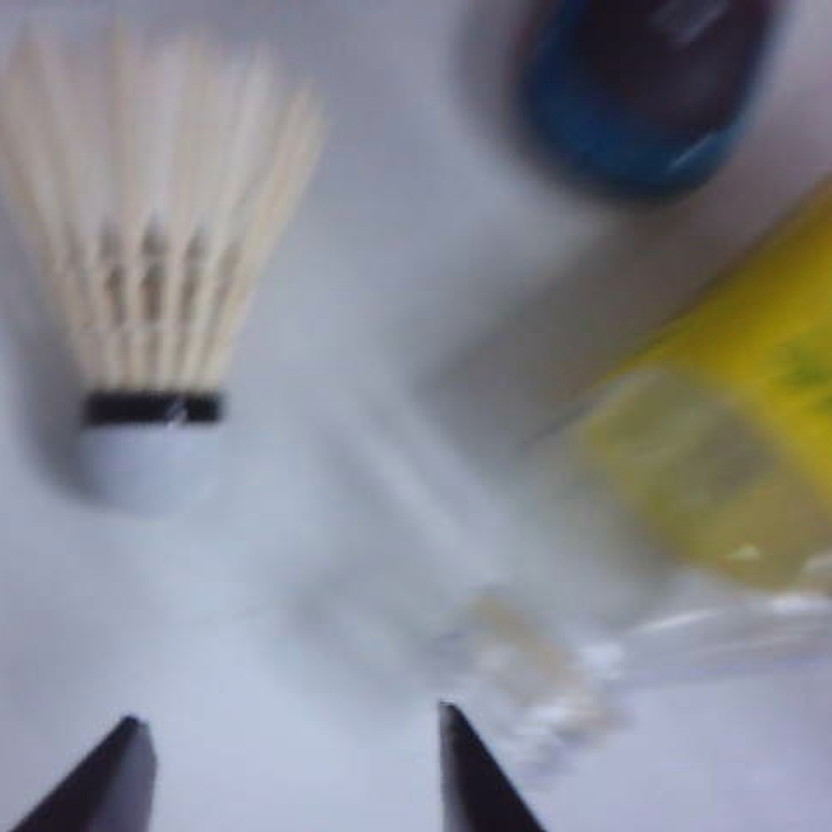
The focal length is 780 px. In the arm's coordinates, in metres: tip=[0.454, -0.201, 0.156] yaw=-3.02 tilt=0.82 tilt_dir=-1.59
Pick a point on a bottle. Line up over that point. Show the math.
Bottle: at (721, 451)
Spot straight below the gripper: (271, 703)
Offset right in the picture ≈ 0.073 m
Offset up in the picture ≈ 0.044 m
Picture right, in the arm's axes = (cos(yaw), sin(yaw)) = (cos(-3.02), sin(-3.02)) = (-0.993, -0.121)
Picture up, in the arm's axes = (-sin(yaw), cos(yaw)) = (0.121, -0.993)
Move = offset right × picture right + offset up × picture up = 0.073 × (-0.993, -0.121) + 0.044 × (0.121, -0.993) = (-0.067, -0.053) m
New position = tip + move = (0.454, -0.201) + (-0.067, -0.053) = (0.387, -0.254) m
Length of the move = √((-0.067)² + (-0.053)²) = 0.085 m
Lined up to begin with (within 0.02 m)? 0.085 ≥ 0.02, so no
